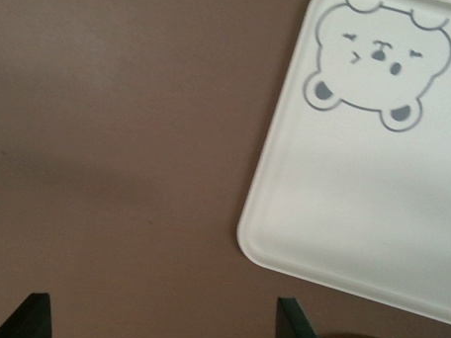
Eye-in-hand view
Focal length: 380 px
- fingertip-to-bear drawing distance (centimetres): 27.9
